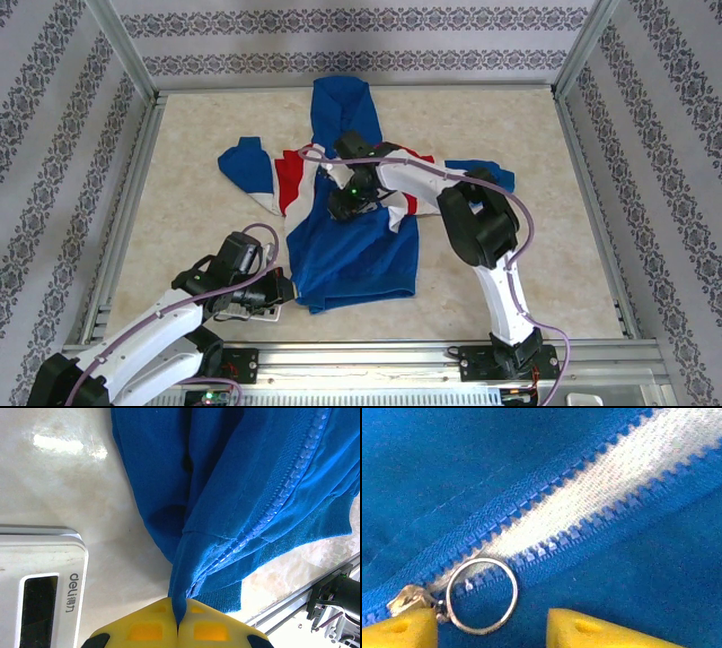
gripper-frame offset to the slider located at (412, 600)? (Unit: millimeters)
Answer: 21 left, 5 up, 4 forward
